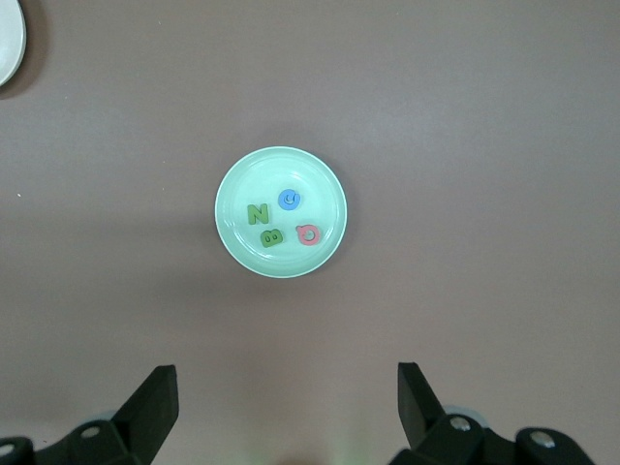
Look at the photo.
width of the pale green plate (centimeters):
19.7
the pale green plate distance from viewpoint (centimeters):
58.0
